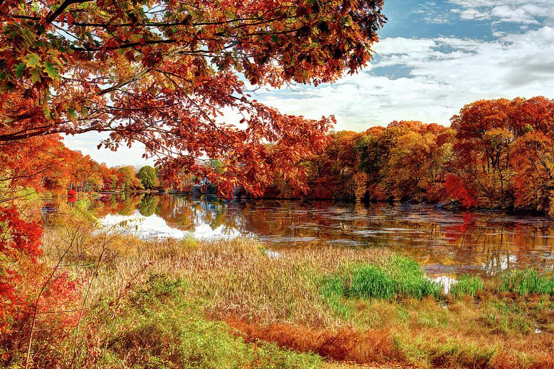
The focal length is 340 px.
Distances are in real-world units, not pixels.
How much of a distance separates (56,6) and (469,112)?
43.8 meters

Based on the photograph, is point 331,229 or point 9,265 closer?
point 9,265

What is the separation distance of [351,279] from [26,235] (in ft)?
28.1

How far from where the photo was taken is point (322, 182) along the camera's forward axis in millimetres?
62531

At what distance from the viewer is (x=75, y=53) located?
3166 mm

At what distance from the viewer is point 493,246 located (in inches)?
685

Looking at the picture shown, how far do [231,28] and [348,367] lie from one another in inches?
194

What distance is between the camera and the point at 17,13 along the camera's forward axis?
149 inches

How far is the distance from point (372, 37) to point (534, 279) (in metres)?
10.4

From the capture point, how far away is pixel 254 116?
16.8ft

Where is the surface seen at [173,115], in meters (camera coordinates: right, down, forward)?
(-1.51, -1.01, 5.03)

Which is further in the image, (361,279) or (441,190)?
(441,190)

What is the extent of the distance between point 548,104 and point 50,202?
46188 millimetres

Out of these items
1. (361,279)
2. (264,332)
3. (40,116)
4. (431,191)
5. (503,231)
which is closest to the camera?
(40,116)

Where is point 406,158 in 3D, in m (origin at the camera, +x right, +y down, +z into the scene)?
(18.85, -3.85, 50.09)

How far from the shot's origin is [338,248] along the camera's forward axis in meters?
16.1

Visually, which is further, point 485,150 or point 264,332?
point 485,150

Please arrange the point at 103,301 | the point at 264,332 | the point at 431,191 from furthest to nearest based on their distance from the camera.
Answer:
the point at 431,191, the point at 264,332, the point at 103,301

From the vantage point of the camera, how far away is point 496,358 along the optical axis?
5.80 meters

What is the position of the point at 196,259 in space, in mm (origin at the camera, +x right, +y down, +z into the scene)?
(-3094, 2869, 13266)

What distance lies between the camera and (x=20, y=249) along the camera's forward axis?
3.52 meters

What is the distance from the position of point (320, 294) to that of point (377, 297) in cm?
157

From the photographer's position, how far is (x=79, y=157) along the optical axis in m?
54.2
